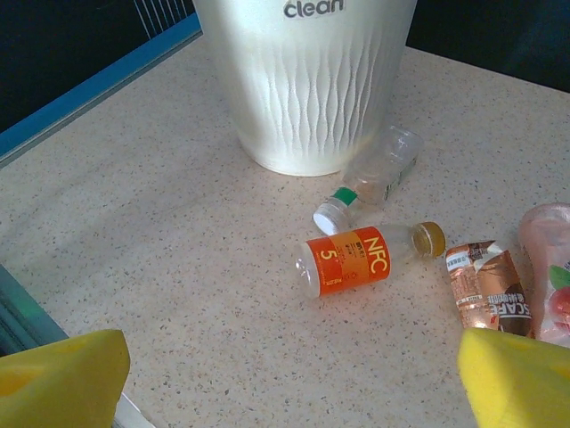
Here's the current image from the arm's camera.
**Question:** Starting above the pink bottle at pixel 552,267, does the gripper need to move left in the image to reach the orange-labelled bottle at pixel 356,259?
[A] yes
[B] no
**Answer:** A

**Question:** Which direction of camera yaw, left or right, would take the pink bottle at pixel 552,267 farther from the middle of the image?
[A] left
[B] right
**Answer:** A

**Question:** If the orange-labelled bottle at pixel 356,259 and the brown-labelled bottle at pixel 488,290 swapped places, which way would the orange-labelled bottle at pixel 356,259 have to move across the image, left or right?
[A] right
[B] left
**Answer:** A

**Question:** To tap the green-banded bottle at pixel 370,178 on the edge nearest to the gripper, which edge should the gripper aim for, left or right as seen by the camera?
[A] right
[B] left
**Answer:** B

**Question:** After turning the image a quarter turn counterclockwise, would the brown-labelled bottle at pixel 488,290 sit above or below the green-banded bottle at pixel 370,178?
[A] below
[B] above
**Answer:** B

